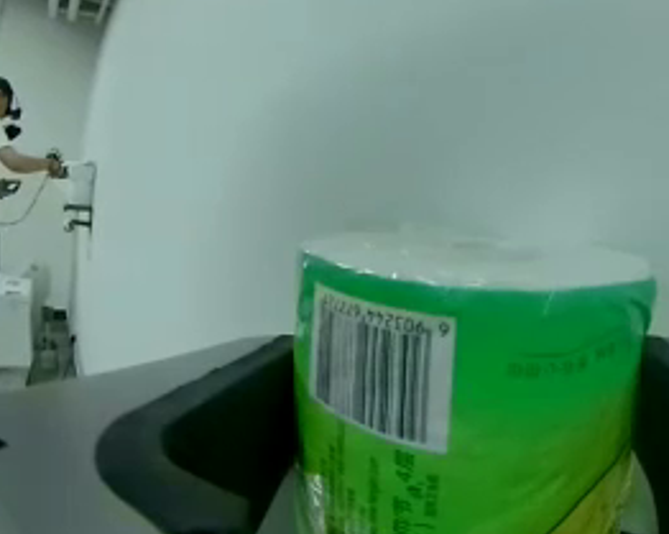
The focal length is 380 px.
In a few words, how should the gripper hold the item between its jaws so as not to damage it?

Gently, without crushing it

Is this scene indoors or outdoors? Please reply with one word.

Indoors

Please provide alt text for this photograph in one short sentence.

A green plastic-wrapped roll with a barcode is held between black gripper jaws near a pale surface.

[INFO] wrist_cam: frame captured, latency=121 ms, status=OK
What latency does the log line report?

121 ms

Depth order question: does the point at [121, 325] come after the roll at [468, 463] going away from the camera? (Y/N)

Y

